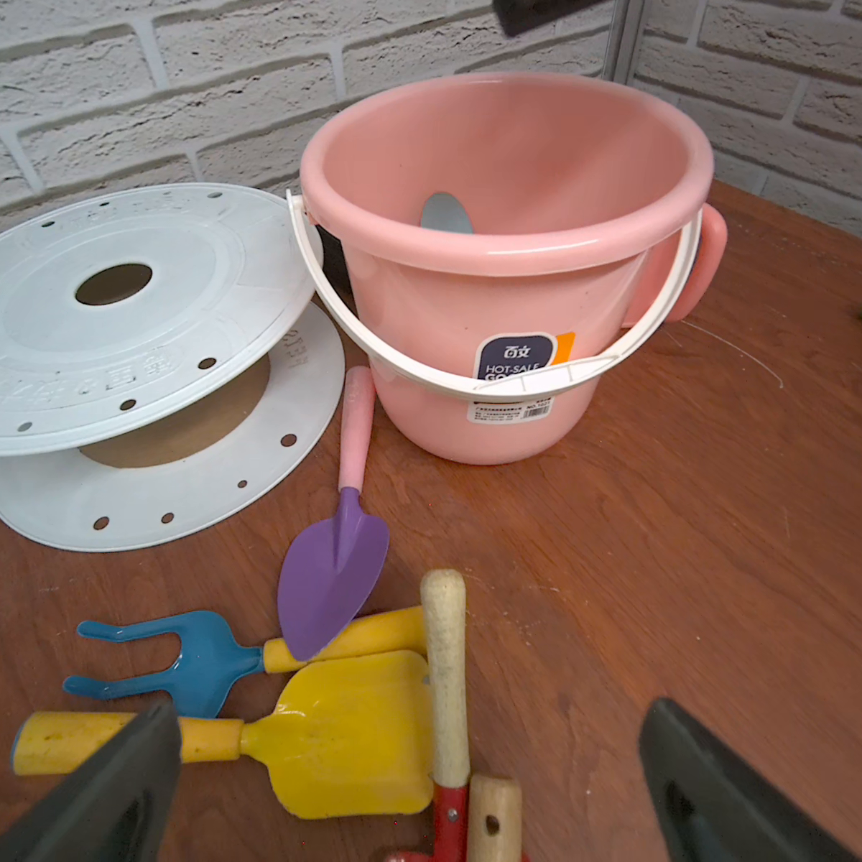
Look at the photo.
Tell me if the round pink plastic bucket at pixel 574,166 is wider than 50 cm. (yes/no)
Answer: no
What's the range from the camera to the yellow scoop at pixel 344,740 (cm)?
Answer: Close to 24.4 cm.
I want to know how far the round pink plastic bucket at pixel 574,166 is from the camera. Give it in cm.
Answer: Roughly 32.8 cm.
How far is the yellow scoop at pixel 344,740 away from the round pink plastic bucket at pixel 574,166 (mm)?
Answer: Roughly 358 mm.
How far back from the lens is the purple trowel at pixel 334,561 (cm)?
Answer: It's roughly 30.6 cm from the lens.
